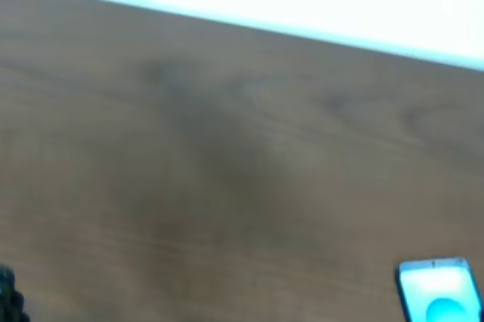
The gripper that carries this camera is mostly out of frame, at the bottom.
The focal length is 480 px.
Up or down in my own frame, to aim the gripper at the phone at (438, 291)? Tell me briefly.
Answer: You'd move down.
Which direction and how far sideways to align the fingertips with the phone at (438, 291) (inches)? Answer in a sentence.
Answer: The TCP must translate sideways to align with the phone at (438, 291), by 6.5 inches right.
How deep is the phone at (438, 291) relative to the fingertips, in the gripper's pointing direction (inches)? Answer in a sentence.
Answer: Counting only the direction the gripper points, the phone at (438, 291) is ahead of the jaw tips by 10.3 inches.
